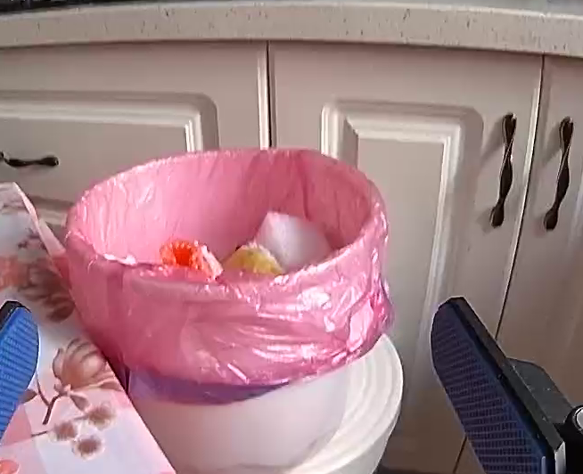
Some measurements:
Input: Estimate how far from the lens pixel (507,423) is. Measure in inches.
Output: 3.4
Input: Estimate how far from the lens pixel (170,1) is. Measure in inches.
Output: 22.3
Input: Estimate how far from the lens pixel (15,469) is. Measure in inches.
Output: 10.4
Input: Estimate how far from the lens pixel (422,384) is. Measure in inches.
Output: 29.3
